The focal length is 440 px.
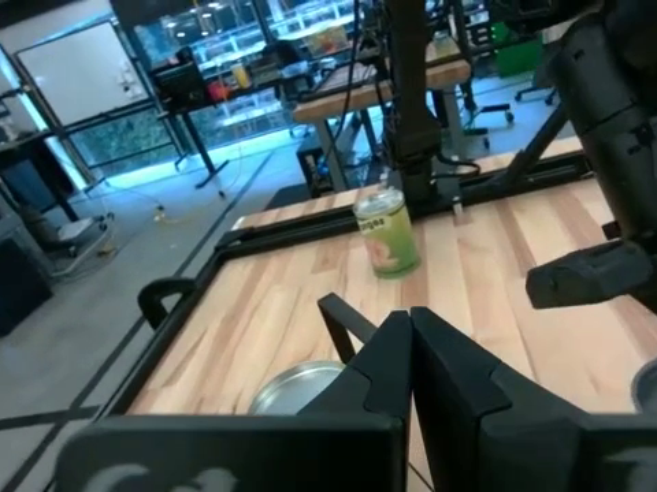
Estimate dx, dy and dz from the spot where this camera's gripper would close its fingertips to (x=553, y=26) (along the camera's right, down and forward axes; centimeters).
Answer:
(10.3, -14.0, 12.4)

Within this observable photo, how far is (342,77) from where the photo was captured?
2337mm

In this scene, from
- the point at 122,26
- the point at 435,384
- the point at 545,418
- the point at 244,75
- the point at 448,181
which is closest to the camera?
the point at 545,418

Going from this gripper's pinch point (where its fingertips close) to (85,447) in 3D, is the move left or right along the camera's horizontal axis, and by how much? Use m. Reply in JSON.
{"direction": "left", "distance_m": 0.039}

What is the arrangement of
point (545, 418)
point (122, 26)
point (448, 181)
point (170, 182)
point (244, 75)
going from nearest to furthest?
point (545, 418) < point (448, 181) < point (244, 75) < point (122, 26) < point (170, 182)

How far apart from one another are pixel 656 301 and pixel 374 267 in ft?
1.279

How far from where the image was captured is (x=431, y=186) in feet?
2.344

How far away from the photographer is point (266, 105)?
188.49 inches

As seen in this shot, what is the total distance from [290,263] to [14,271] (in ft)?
10.723

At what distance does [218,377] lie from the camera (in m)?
0.527

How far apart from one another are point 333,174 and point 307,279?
1.495 meters

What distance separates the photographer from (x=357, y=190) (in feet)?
2.903

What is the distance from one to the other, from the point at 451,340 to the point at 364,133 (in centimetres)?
319.2

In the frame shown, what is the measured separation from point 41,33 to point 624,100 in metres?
5.999

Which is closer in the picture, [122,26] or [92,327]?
[92,327]

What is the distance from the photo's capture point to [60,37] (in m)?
4.767

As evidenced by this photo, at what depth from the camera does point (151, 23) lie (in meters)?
4.607

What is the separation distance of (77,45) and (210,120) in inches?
58.99

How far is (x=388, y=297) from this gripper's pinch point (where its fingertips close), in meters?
0.452

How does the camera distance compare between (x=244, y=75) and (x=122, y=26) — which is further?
(x=122, y=26)

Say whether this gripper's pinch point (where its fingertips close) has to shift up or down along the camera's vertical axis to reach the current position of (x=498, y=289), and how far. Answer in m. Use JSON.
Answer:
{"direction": "down", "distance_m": 0.029}

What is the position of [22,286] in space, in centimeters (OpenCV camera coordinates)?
(-213.1, 28.4, 326.5)

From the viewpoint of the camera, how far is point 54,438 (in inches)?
77.36

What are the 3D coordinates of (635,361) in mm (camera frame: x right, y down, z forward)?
(261, 98, 352)

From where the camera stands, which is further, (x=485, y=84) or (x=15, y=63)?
(x=15, y=63)

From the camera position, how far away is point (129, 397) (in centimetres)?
54.3

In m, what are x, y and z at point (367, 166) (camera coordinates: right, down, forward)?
(0.264, -0.529, 2.933)
